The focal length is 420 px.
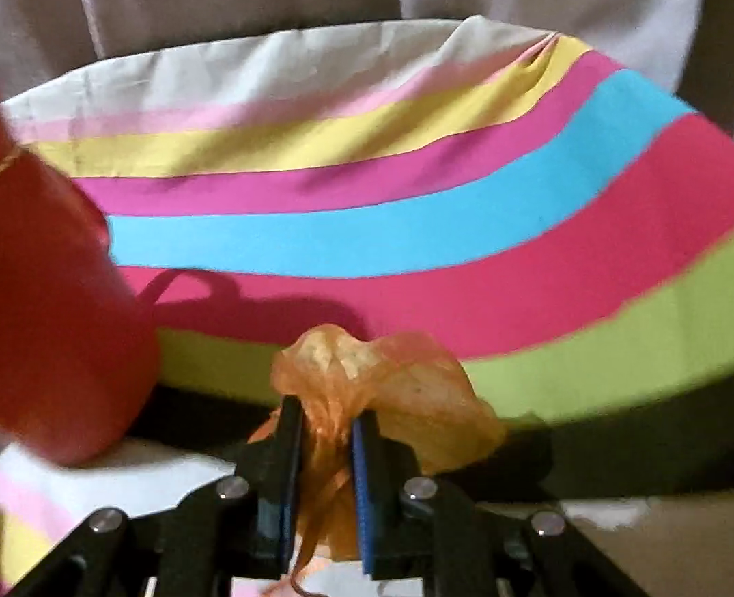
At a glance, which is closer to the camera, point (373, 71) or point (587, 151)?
point (587, 151)

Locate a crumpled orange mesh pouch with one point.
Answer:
(392, 376)

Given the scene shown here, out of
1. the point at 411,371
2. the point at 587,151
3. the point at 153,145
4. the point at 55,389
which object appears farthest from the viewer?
the point at 153,145

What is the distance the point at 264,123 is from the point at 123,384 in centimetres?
23.5

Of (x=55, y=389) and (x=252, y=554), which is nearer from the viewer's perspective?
(x=252, y=554)

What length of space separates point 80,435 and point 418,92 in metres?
0.315

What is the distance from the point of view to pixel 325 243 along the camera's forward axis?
0.291m

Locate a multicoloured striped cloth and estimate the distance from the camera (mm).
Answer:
[461,212], 262 mm

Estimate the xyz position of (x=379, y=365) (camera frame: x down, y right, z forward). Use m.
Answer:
(0.020, 0.004, 0.126)

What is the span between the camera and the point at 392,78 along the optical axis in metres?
0.296

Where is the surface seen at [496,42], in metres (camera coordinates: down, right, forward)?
(-0.183, 0.097, 0.253)

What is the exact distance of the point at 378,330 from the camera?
234mm

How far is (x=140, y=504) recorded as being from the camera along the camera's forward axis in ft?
0.534

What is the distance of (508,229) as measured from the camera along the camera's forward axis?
9.29 inches

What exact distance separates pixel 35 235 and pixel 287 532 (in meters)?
0.160

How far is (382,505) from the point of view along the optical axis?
7.5 centimetres

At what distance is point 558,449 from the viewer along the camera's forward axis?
170mm

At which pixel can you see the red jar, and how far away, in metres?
(10, 308), 0.131 metres

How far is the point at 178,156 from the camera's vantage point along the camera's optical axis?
0.334m

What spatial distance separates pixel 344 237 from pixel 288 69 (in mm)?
151
